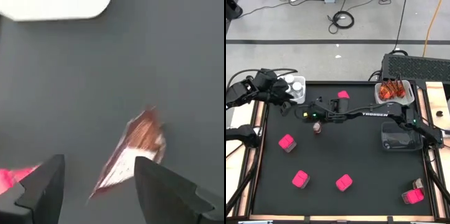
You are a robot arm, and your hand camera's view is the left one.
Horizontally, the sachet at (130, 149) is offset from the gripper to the right.
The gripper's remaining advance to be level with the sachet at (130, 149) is 0.043 metres.
